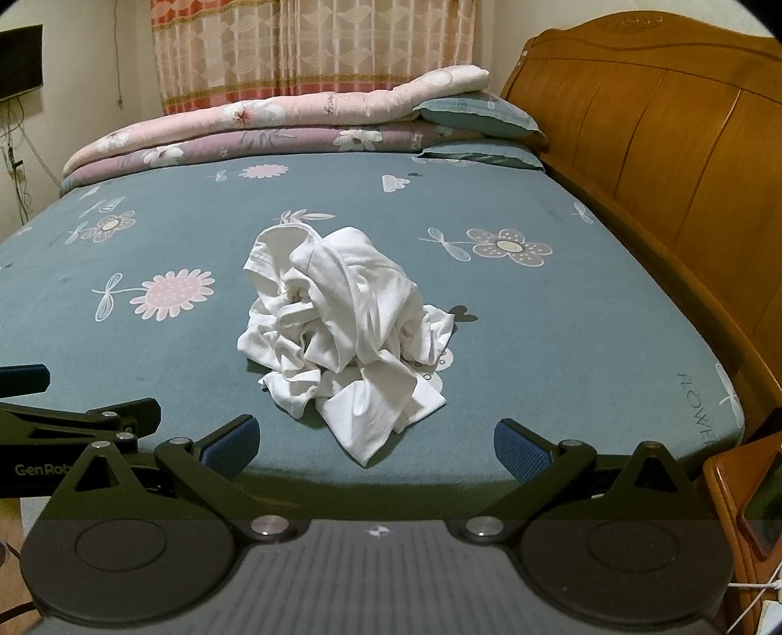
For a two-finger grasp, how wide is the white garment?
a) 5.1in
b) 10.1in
b
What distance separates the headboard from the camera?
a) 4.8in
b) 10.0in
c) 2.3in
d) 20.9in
d
